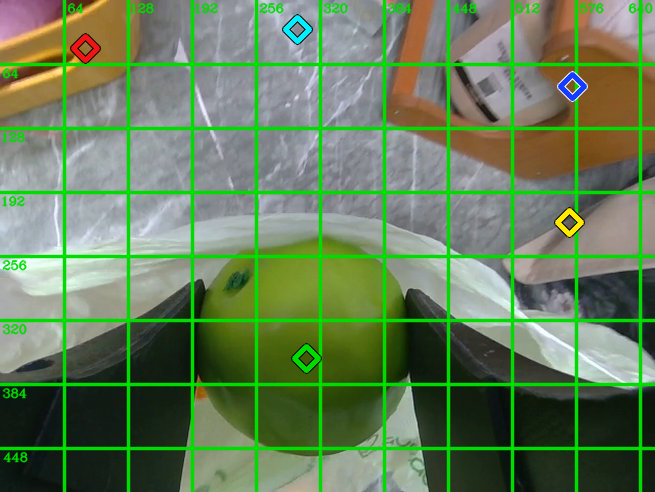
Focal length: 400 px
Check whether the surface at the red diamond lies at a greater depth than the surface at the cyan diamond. No.
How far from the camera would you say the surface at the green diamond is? Roughly 116 mm.
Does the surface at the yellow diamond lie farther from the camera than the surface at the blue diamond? Yes.
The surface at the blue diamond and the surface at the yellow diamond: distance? They're about 216 mm apart.
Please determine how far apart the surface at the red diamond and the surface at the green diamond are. I'd say 217 mm.
